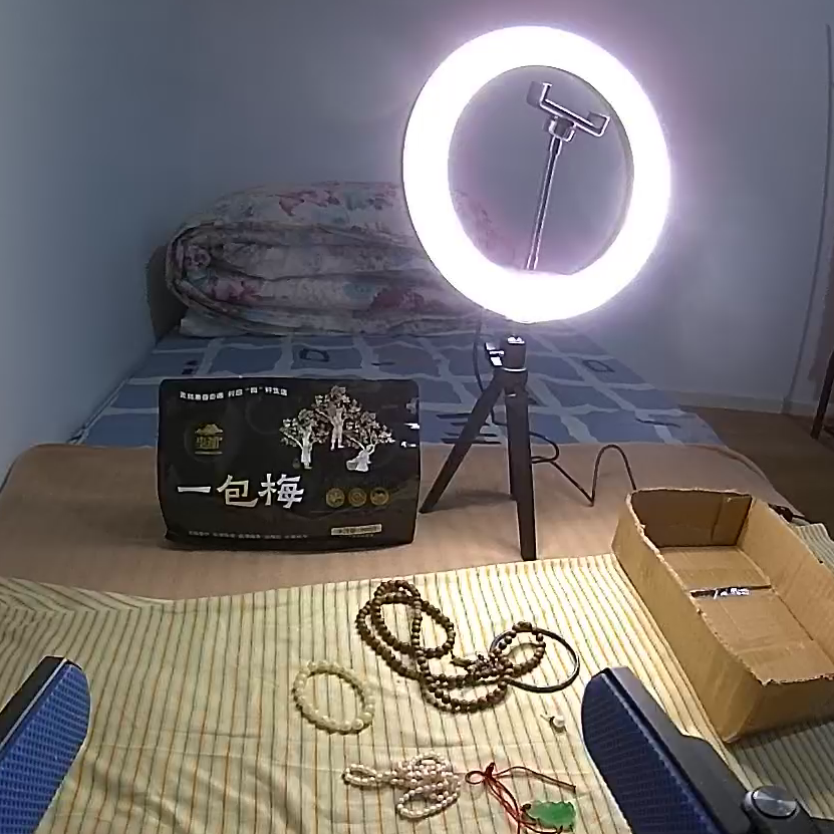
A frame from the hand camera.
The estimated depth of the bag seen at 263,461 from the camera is 21.2 inches.
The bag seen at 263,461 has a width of 5.9 inches.
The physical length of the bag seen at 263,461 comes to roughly 9.1 inches.
